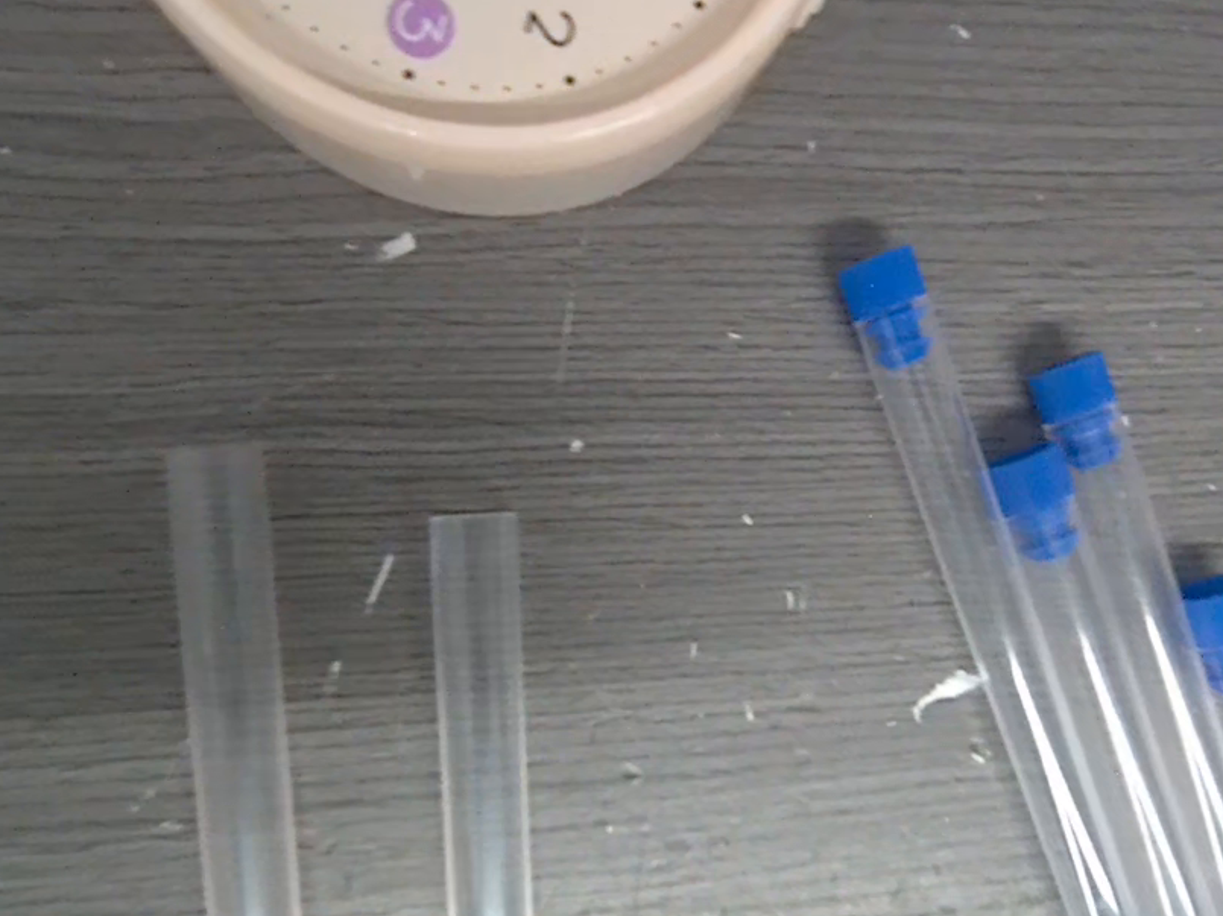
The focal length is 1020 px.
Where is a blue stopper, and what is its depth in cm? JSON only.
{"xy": [1070, 389], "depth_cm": 20.0}
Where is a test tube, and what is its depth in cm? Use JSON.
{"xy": [888, 295], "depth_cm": 19.3}
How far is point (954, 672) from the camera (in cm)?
20.8
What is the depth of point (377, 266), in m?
0.187
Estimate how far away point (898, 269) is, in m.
0.193
